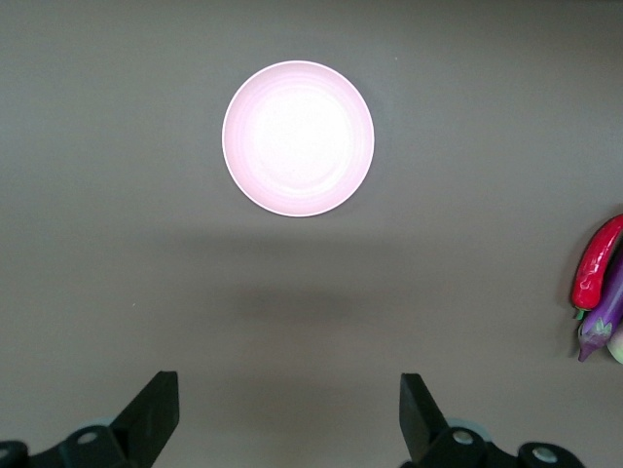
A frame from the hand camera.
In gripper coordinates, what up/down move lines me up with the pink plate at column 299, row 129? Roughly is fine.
0.18 m up
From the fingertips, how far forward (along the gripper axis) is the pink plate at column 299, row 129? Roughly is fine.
0.36 m
